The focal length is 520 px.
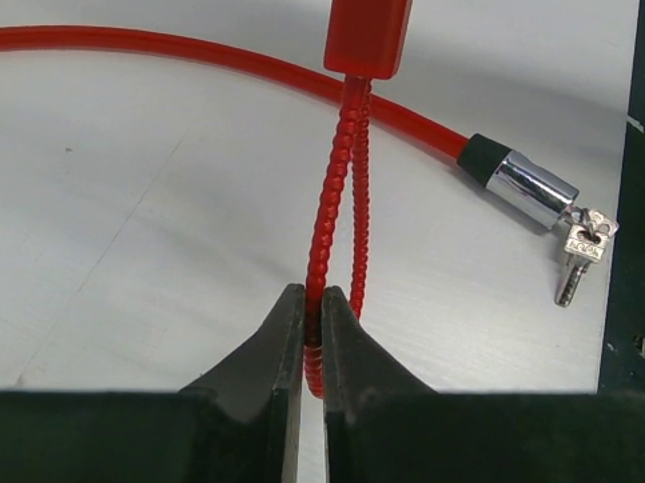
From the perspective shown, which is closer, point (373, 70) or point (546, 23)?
point (373, 70)

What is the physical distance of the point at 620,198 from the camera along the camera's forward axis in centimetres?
30.1

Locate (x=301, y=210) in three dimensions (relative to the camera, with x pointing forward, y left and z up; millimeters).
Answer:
(272, 11, 16)

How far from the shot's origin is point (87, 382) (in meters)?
0.23

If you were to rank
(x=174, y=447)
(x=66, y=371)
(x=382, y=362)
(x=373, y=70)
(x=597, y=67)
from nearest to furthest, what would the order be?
(x=174, y=447) → (x=382, y=362) → (x=373, y=70) → (x=66, y=371) → (x=597, y=67)

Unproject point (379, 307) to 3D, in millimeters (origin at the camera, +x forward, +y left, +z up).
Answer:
(246, -27, -31)

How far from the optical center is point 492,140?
0.896 ft

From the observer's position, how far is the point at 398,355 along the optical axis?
234 millimetres

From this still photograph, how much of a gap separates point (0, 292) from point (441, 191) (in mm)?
225

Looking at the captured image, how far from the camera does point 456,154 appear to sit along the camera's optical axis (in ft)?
0.92

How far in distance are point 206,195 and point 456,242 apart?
0.13m

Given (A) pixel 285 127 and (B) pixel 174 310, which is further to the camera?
(A) pixel 285 127

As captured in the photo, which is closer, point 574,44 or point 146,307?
point 146,307

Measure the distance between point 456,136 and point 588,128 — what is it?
0.295 ft

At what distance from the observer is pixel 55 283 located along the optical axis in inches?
9.77

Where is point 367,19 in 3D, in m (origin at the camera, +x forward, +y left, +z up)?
(0.114, -0.010, 0.050)

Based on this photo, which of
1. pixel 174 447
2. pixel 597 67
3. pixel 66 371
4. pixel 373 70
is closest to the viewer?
pixel 174 447

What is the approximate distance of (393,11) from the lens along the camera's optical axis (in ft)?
0.37

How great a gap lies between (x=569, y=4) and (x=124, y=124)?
0.31 meters

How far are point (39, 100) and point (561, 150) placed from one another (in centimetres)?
30.8

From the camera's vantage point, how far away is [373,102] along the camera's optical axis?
0.974ft

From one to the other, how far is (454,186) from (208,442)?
0.852ft

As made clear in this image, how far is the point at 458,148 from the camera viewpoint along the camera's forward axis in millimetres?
278
